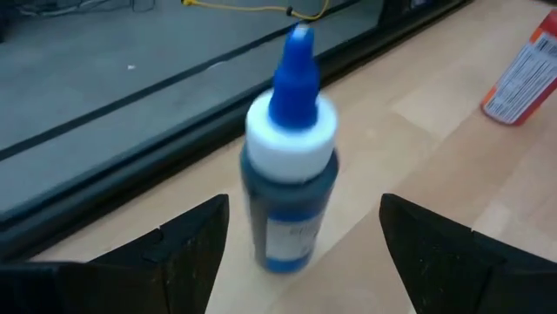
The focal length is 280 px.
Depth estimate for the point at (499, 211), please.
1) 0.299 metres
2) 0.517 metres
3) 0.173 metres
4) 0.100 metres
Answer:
3)
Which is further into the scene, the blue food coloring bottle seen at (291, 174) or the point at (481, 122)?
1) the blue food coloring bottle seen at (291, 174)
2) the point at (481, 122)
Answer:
2)
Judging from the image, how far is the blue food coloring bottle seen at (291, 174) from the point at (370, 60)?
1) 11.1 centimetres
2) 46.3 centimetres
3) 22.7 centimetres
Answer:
3)
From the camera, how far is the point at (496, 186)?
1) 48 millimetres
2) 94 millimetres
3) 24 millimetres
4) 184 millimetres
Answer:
4)
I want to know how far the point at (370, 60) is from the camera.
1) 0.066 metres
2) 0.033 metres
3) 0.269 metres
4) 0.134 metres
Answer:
3)
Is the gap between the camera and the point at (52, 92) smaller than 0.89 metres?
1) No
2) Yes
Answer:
1)
